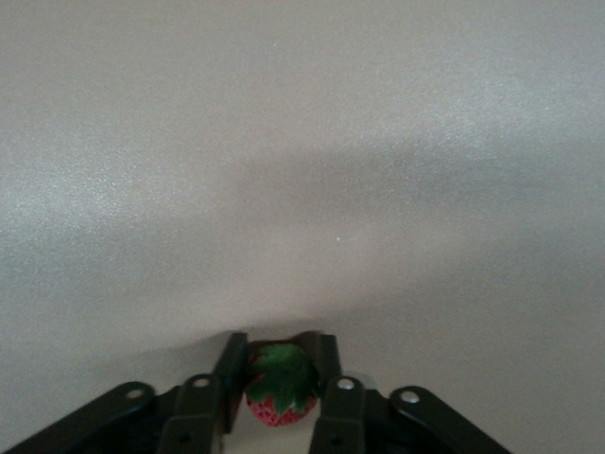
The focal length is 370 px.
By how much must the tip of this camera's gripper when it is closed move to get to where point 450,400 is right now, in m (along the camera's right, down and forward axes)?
(0.078, 0.017, 0.006)

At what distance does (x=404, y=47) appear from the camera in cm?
15.1

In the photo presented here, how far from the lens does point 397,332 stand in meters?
0.165

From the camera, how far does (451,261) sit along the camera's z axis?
0.163 m

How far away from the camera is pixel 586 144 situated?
6.38 inches

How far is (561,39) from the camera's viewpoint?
15.6 centimetres

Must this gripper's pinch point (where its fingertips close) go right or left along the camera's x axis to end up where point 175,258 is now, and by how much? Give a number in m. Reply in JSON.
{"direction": "left", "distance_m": 0.044}

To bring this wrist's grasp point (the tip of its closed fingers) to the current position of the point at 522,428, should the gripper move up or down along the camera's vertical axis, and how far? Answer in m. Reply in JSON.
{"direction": "down", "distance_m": 0.033}

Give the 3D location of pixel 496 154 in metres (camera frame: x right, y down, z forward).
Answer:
(0.084, -0.033, 0.159)

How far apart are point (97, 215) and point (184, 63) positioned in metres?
0.071

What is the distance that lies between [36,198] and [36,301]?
0.043 metres

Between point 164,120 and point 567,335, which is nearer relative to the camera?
point 164,120

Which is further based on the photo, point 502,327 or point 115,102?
point 502,327

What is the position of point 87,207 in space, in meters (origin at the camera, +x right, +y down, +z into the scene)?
(-0.089, -0.010, 0.149)

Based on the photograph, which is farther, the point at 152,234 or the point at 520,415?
the point at 520,415

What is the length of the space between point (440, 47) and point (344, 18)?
4.2 centimetres

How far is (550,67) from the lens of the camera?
0.157 metres

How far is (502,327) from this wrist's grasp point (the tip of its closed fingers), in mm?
103

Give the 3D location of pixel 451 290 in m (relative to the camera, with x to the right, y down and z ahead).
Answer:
(0.066, 0.027, 0.165)

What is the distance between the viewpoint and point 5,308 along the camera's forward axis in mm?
150

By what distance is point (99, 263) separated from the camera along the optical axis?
151 millimetres

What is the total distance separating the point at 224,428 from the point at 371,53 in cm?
15.4

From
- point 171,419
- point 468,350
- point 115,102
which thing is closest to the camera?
point 171,419

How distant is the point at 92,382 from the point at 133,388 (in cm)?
6.4

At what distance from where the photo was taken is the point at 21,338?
5.99 inches

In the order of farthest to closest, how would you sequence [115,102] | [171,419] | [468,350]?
[468,350], [115,102], [171,419]
